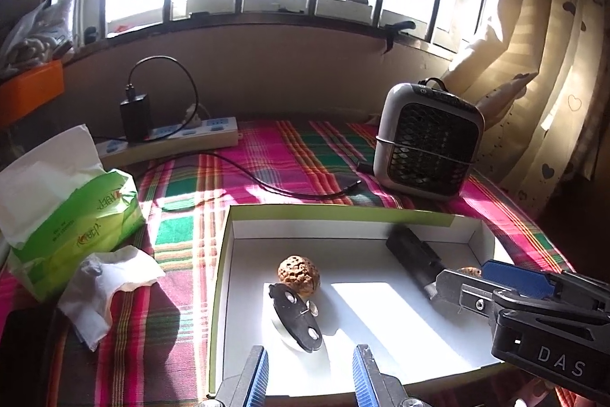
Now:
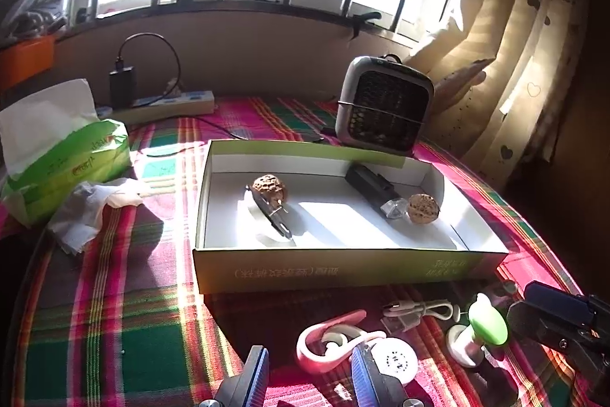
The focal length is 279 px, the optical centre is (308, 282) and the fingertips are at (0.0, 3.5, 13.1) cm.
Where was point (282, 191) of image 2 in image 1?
[312, 280]
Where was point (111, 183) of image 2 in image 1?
[121, 253]
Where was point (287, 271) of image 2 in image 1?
[313, 405]
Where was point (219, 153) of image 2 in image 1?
[240, 219]
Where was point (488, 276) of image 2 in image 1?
[530, 372]
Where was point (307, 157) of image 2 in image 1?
[343, 220]
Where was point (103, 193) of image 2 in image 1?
[111, 277]
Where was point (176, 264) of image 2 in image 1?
[195, 373]
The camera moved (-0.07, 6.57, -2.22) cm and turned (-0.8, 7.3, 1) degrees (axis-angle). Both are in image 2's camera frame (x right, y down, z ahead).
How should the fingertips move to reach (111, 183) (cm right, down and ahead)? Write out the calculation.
In image 1: (121, 253)
Lens distortion: too large to triangulate
Depth ≈ 19.6 cm
Right of the camera ≈ -18.0 cm
Down from the camera ≈ -9.0 cm
Offset = (right, down, depth) − fingertips = (-18.0, -9.0, 19.6) − (0.0, 3.5, 13.1) = (-18.0, -12.5, 6.5) cm
Would closing now pinch that exact spot? no
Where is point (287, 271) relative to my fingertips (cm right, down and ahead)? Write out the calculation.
In image 1: (313, 405)
Lens distortion: small
With the camera's turn undone = (313, 405) rotated by (0.8, -7.3, -1) degrees = (280, 401)
Parallax in y = 401 − 271 = 130 px
Pixels from centre = 401 − 282 = 119 px
Depth = (focal length × move down − pixels from centre × move ahead) / parallax = (279 × 6.57 − 119 × (-2.22)) / 130 = (1833.03 − (-264.18)) / 130 = 2097.21 / 130 = 16.1 cm
Right of the camera = (x − centre x) × depth / focal length = (287 − 308) × 16.1 / 279 = -1.2 cm
Down from the camera = (y − centre y) × depth / focal length = (271 − 282) × 16.1 / 279 = -0.6 cm
Offset = (right, down, depth) − fingertips = (-1.2, -0.6, 16.1) − (0.0, 3.5, 13.1) = (-1.2, -4.1, 3.0) cm
Would closing now pinch that exact spot? no
